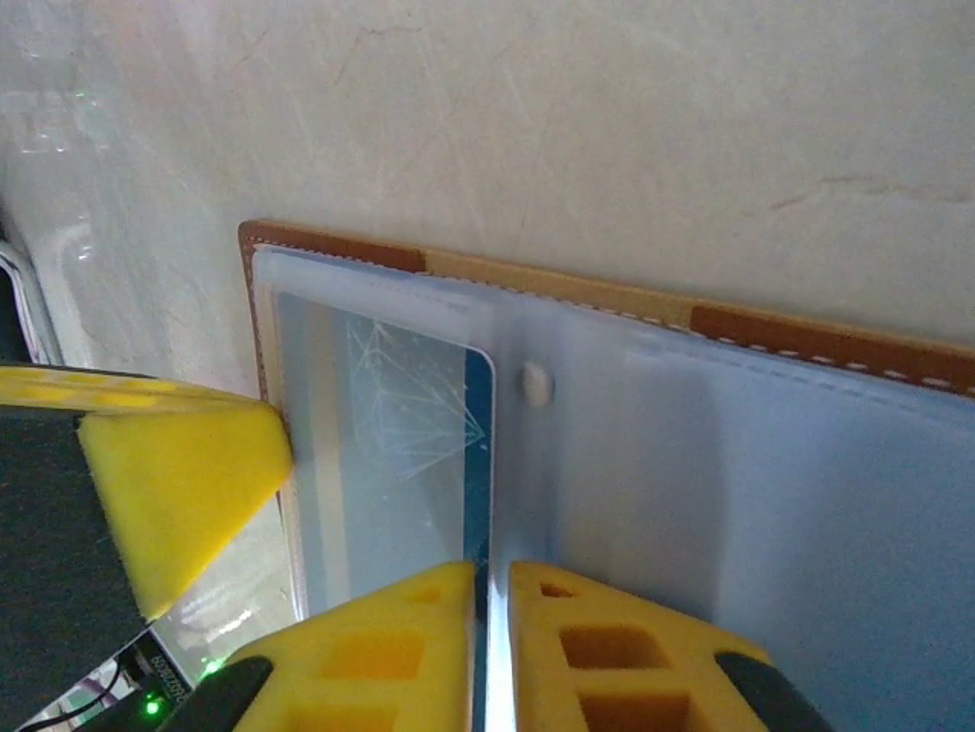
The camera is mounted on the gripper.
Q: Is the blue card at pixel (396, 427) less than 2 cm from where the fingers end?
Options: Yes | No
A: No
